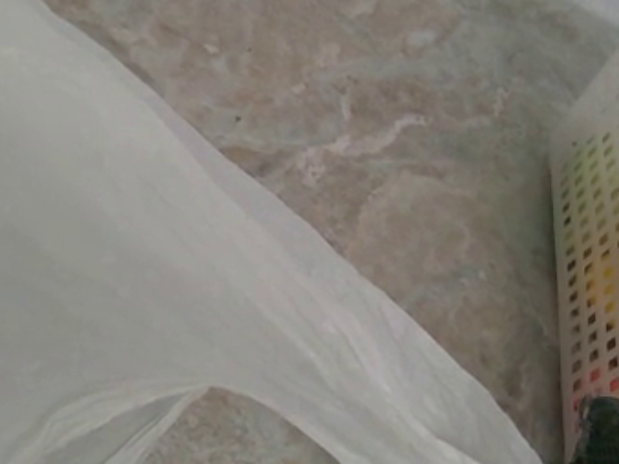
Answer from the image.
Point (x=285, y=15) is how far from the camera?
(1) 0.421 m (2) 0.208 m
(1) 0.421 m
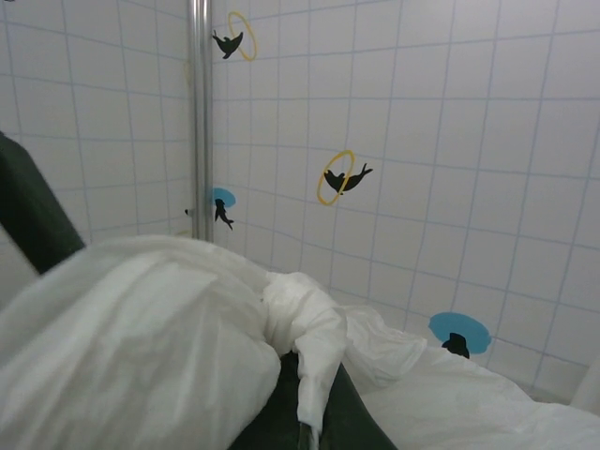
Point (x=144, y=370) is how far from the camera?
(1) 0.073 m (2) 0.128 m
(1) 0.073 m
